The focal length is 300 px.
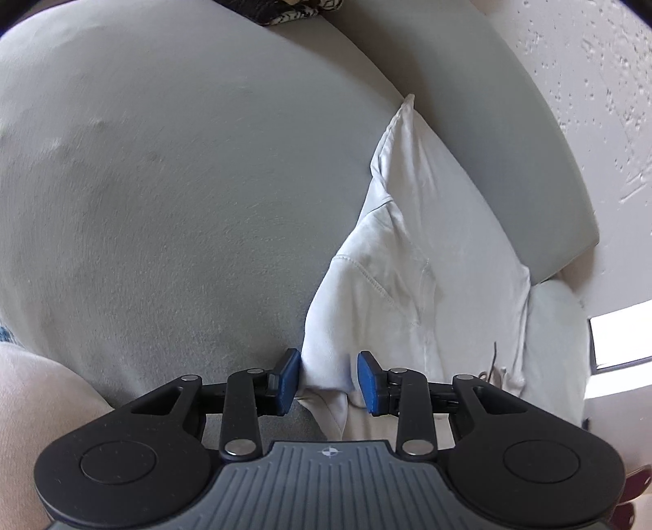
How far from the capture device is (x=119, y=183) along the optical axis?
0.115m

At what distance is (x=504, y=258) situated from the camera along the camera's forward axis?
19.02 inches

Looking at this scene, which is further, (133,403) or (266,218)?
(266,218)

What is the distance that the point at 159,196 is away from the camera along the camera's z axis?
129 millimetres

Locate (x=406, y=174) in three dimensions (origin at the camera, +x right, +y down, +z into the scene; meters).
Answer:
(0.087, -0.126, 0.324)

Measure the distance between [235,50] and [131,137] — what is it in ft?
0.530

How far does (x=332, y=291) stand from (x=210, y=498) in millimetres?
131

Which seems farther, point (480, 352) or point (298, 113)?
point (480, 352)

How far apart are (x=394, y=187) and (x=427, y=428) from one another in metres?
0.268

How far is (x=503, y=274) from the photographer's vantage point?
457 millimetres

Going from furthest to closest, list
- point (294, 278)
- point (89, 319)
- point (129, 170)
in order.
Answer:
point (294, 278) → point (129, 170) → point (89, 319)

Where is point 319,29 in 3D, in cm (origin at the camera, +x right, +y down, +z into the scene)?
(-1.5, -37.6, 33.2)

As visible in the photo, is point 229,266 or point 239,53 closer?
point 229,266

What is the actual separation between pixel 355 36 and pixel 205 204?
1.661ft

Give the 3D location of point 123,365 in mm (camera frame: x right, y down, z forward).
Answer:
(-85, 33, 102)

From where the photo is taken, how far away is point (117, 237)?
0.110 meters

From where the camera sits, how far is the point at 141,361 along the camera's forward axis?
107 mm

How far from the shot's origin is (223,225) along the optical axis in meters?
0.150

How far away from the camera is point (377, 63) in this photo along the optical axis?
1.450 ft

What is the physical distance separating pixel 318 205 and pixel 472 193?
0.377 metres

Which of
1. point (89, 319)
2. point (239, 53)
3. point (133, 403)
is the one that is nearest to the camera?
point (133, 403)

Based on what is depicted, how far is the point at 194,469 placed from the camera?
0.164ft

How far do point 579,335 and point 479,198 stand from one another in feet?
1.370
